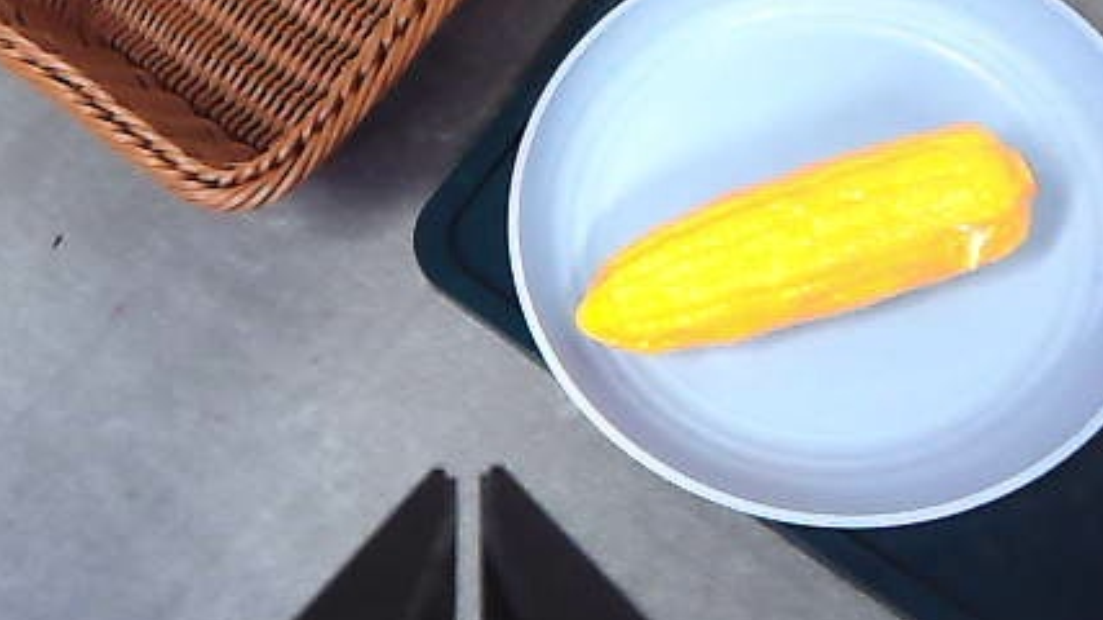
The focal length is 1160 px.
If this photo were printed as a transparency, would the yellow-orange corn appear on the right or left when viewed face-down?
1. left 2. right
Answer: 1. left
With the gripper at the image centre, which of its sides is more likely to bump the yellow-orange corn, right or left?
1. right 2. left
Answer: 1. right
